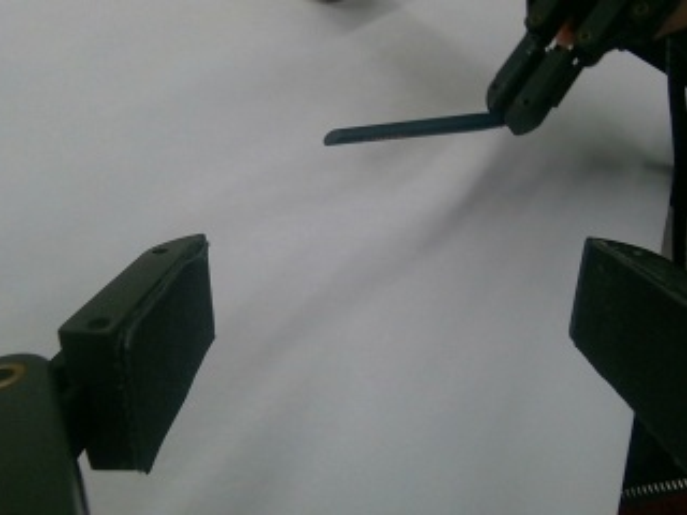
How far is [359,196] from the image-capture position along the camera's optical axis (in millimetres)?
253

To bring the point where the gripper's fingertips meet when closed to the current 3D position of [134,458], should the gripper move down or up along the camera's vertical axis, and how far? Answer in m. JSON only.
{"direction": "down", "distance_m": 0.024}

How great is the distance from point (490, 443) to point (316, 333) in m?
0.086

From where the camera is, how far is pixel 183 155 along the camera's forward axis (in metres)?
0.234

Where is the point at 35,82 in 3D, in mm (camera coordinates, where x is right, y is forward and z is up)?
(-157, 235, 89)

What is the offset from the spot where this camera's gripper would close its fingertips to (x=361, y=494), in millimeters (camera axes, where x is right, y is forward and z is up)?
(-4, 56, -80)

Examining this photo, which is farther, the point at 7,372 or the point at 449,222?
the point at 449,222

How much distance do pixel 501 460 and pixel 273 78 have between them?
247 millimetres

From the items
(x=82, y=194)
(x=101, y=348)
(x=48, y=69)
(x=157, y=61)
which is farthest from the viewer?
(x=157, y=61)

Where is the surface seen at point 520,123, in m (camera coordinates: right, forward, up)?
(0.082, 0.216, 0.062)

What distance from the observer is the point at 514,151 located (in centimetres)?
32.1

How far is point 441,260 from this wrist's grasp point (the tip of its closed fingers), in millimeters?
138

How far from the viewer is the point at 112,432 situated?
70 millimetres

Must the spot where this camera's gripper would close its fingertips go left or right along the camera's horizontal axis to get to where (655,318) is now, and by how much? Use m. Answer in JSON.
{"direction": "right", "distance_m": 0.042}

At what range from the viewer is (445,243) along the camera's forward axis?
0.252 metres

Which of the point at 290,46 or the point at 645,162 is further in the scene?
the point at 645,162

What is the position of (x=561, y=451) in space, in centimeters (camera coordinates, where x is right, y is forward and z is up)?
(9.6, 20.3, -8.5)

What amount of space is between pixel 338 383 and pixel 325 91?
193 millimetres

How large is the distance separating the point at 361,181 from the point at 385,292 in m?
0.072

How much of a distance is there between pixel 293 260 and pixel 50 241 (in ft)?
0.330

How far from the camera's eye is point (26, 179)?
7.92 inches

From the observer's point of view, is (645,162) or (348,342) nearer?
(348,342)

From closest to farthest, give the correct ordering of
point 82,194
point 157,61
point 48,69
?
point 82,194
point 48,69
point 157,61

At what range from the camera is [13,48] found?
245mm

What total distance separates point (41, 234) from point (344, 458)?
0.150 metres

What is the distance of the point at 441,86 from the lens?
34.0cm

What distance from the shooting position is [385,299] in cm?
22.0
